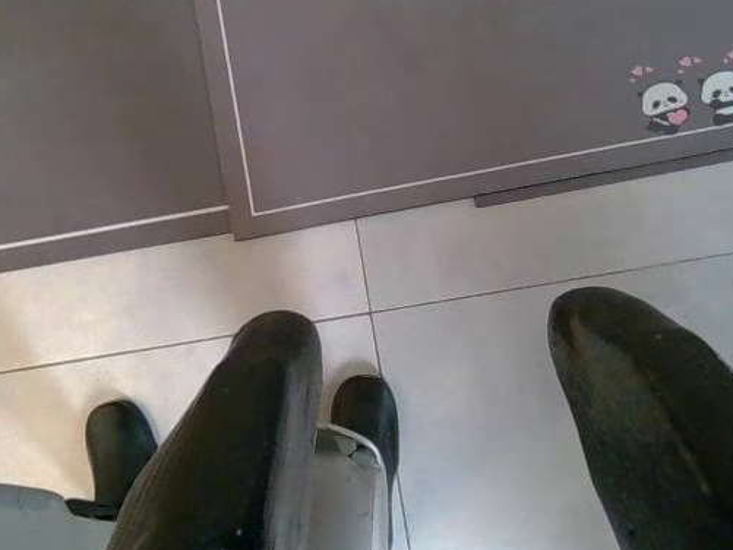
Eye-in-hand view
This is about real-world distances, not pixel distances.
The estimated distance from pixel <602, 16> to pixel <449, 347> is 386mm.
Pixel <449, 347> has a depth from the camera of 623mm.
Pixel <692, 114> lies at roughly 613mm from the camera.
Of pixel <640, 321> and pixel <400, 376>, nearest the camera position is pixel <640, 321>.
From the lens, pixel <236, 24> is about 649mm away.
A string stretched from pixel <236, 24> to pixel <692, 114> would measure 497mm.
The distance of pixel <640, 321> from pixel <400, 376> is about 553mm.
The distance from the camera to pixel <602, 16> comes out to 626mm.
